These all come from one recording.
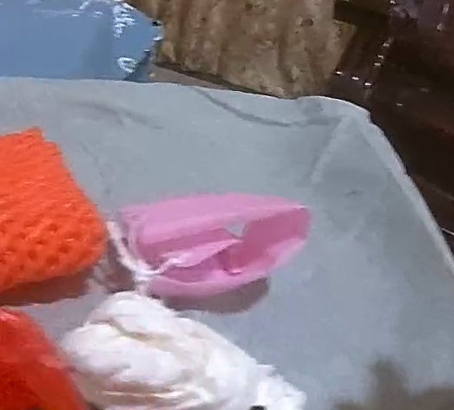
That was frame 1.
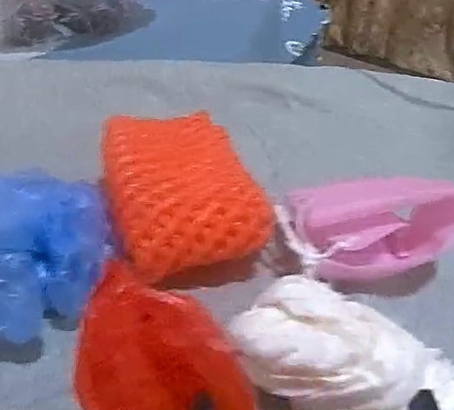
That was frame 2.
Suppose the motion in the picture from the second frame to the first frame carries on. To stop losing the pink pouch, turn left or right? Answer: left
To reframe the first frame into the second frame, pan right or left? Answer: left
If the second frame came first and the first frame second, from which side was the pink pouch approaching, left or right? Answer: right
